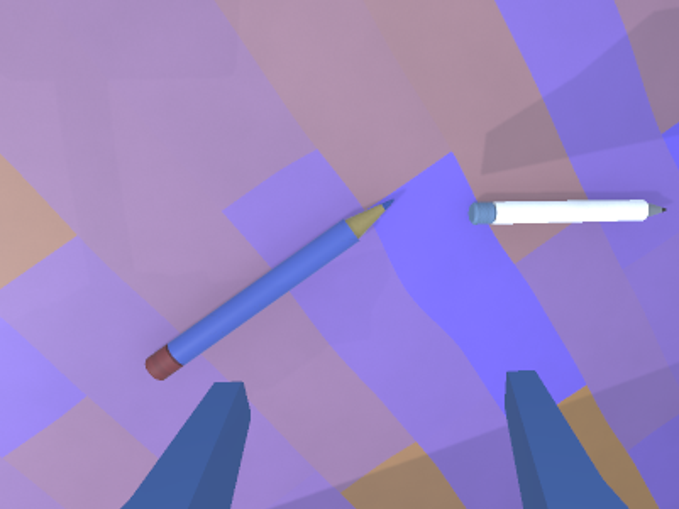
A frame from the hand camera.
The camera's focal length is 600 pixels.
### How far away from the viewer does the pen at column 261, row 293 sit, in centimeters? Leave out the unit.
23.4

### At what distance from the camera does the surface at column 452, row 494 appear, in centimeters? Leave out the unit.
29.9

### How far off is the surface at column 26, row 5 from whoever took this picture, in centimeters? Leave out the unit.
20.2

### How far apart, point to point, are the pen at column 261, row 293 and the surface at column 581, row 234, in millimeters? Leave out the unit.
144

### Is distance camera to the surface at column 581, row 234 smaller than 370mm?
yes

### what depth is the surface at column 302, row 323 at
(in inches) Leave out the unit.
10.0

